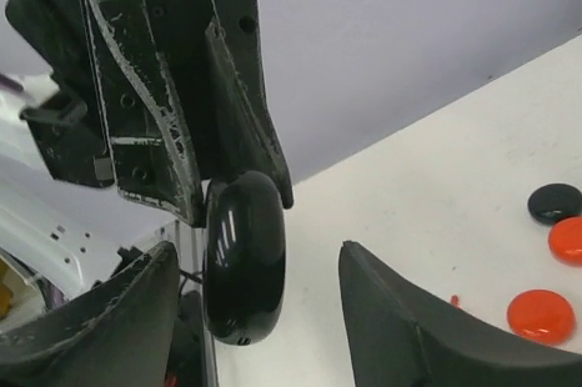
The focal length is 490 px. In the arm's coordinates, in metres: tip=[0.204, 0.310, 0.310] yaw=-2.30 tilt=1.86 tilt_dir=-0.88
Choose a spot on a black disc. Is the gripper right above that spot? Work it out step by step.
Black disc: pixel (555, 202)
Going straight down, the gripper lands at: (259, 250)
Error right in the picture ≈ 0.180 m
Error up in the picture ≈ 0.276 m
Picture right, in the arm's axes = (cos(yaw), sin(yaw)) = (cos(-2.30), sin(-2.30)) = (-0.666, -0.746)
Picture up, in the arm's axes = (-sin(yaw), cos(yaw)) = (0.746, -0.666)
Move = error right × picture right + error up × picture up = 0.180 × (-0.666, -0.746) + 0.276 × (0.746, -0.666) = (0.086, -0.318) m
New position = tip + move = (0.204, 0.310) + (0.086, -0.318) = (0.290, -0.008) m
Length of the move = √(0.086² + (-0.318)²) = 0.329 m
Lined up (within 0.02 m)? 0.329 ≥ 0.02, so no
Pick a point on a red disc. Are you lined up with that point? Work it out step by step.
Red disc: pixel (541, 315)
Going straight down, the gripper lands at: (259, 250)
Error right in the picture ≈ 0.112 m
Error up in the picture ≈ 0.162 m (as if seen from straight overhead; perspective puts the point's pixel below the landing spot)
Picture right, in the arm's axes = (cos(yaw), sin(yaw)) = (cos(-2.30), sin(-2.30)) = (-0.666, -0.746)
Picture up, in the arm's axes = (-sin(yaw), cos(yaw)) = (0.746, -0.666)
Move = error right × picture right + error up × picture up = 0.112 × (-0.666, -0.746) + 0.162 × (0.746, -0.666) = (0.046, -0.191) m
New position = tip + move = (0.204, 0.310) + (0.046, -0.191) = (0.250, 0.119) m
Length of the move = √(0.046² + (-0.191)²) = 0.196 m
Lined up (within 0.02 m)? 0.196 ≥ 0.02, so no
